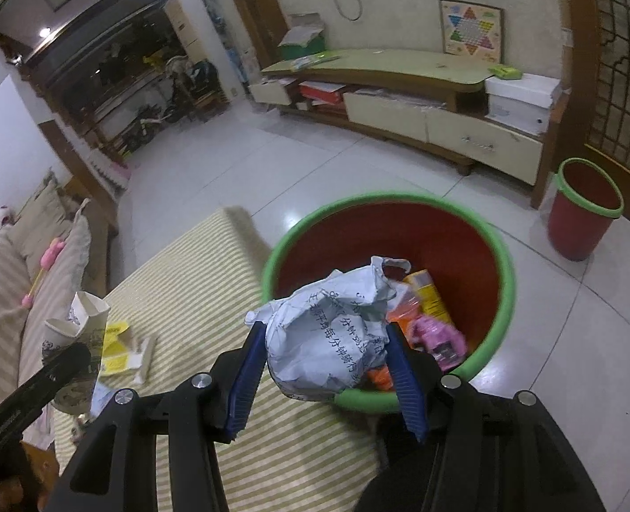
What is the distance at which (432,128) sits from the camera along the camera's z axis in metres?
0.936

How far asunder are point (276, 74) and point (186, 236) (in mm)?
1584

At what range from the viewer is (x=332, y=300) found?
0.103 meters

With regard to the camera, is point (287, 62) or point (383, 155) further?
point (287, 62)

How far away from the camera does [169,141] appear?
279.0 cm

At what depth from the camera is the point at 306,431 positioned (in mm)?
205

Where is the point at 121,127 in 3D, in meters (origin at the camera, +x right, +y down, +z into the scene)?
(-3.140, -2.085, 3.226)

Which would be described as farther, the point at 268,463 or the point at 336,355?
the point at 268,463

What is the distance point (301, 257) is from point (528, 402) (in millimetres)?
283

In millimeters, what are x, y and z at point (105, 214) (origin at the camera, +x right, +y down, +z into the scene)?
(-1599, -328, 1614)

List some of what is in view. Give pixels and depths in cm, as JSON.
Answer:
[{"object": "bin", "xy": [508, 291], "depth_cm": 18.9}, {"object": "paper wad", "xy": [332, 335], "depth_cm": 10.2}]

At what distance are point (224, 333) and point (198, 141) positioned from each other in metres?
2.487

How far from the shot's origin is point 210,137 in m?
2.197

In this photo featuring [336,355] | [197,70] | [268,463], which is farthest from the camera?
[197,70]

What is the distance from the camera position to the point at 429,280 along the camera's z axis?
1.245 ft

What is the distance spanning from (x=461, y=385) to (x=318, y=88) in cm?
151.6

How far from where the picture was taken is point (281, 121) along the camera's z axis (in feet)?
6.067

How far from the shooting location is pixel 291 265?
308 mm
